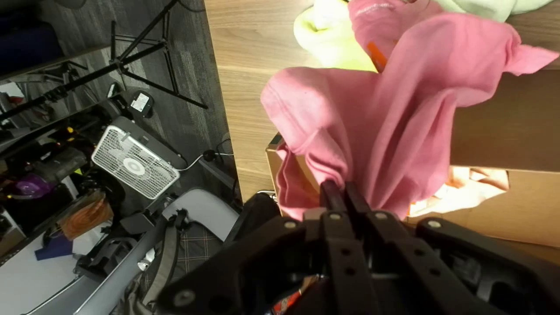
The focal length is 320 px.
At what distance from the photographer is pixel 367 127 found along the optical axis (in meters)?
0.180

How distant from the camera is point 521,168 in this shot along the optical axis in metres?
0.313

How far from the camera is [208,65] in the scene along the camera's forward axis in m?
1.627

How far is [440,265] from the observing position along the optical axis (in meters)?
0.092

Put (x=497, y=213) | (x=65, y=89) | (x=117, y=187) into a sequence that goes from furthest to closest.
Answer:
1. (x=117, y=187)
2. (x=65, y=89)
3. (x=497, y=213)

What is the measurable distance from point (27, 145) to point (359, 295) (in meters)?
2.423

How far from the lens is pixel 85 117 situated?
6.604 ft

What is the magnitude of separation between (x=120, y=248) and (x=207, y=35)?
59.69 inches

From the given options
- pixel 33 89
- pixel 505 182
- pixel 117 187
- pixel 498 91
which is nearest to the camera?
pixel 498 91

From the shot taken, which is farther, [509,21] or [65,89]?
[65,89]

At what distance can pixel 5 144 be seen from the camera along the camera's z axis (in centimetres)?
166.3

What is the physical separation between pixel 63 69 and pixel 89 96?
0.258m

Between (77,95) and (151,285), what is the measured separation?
5.996ft

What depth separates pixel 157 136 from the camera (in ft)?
6.976

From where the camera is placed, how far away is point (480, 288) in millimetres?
109

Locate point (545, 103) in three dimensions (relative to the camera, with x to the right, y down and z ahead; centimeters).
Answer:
(33.4, -7.1, 40.6)

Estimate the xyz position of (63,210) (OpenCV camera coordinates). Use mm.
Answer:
(-1750, 408, 2574)

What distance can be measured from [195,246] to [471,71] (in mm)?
1467

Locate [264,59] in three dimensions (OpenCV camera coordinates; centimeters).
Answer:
(-3.5, -20.4, 65.3)

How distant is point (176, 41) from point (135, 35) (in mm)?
262

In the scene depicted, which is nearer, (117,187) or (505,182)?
(505,182)

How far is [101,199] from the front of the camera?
2.619m
